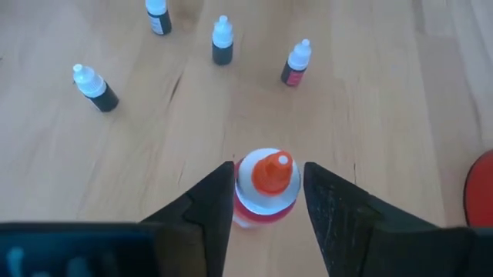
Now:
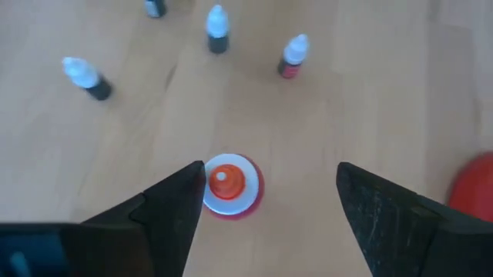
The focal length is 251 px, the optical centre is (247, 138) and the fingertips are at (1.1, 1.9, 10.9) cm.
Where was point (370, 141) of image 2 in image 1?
[377, 142]
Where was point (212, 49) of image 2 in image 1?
[216, 61]
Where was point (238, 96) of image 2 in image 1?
[244, 104]
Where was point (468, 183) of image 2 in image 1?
[481, 178]
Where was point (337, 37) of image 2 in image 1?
[336, 46]
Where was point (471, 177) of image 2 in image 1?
[479, 174]
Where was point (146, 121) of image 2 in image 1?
[152, 130]
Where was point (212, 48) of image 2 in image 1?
[216, 59]
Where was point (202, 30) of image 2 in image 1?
[207, 43]
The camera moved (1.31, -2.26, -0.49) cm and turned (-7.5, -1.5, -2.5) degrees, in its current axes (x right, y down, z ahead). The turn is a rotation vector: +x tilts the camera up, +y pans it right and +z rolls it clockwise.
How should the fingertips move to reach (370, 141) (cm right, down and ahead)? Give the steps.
Match in image 1: (377, 142)
Lens distortion: small
Without the rotation = (377, 142) rotated by (7.5, 1.5, 2.5) degrees = (387, 115)
Parallax in y = 115 - 141 = -26 px
Pixels from centre = 115 - 138 = -23 px
Depth = (focal length * move down - pixels from centre * move ahead) / parallax = (251 * (-2.26) - (-23) * (-0.49)) / (-26) = (-567.26 - 11.27) / (-26) = -578.53 / (-26) = 22.3 cm
Right of the camera = (x - centre x) * depth / focal length = (370 - 247) * 22.3 / 251 = 10.9 cm
Down from the camera = (y - centre y) * depth / focal length = (141 - 138) * 22.3 / 251 = 0.3 cm
Offset = (right, down, depth) - fingertips = (10.9, 0.3, 22.3) - (1.1, 1.9, 10.9) = (9.8, -1.6, 11.4) cm
Would closing now pinch that exact spot? no
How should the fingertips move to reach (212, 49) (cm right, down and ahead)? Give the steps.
Match in image 1: (216, 61)
Lens distortion: small
Without the rotation = (216, 61) rotated by (7.5, 1.5, 2.5) degrees = (226, 22)
Parallax in y = 22 - 49 = -27 px
Pixels from centre = 22 - 138 = -116 px
Depth = (focal length * move down - pixels from centre * move ahead) / parallax = (251 * (-2.26) - (-116) * (-0.49)) / (-27) = (-567.26 - 56.84) / (-27) = -624.1 / (-27) = 23.1 cm
Right of the camera = (x - centre x) * depth / focal length = (212 - 247) * 23.1 / 251 = -3.2 cm
Down from the camera = (y - centre y) * depth / focal length = (49 - 138) * 23.1 / 251 = -8.2 cm
Offset = (right, down, depth) - fingertips = (-3.2, -8.2, 23.1) - (1.1, 1.9, 10.9) = (-4.3, -10.1, 12.2) cm
Would closing now pinch that exact spot? no
